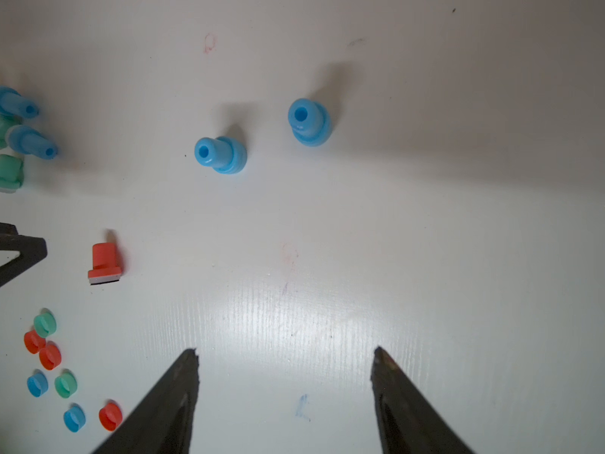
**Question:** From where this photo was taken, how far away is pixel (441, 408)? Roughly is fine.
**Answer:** 19 centimetres

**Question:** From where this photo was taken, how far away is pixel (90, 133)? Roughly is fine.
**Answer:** 22 centimetres

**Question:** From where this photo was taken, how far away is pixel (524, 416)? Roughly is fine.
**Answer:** 18 centimetres

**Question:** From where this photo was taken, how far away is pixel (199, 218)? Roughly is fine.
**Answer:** 21 centimetres

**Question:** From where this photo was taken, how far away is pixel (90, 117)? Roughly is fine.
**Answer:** 22 centimetres

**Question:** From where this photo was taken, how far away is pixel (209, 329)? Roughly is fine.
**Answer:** 23 centimetres

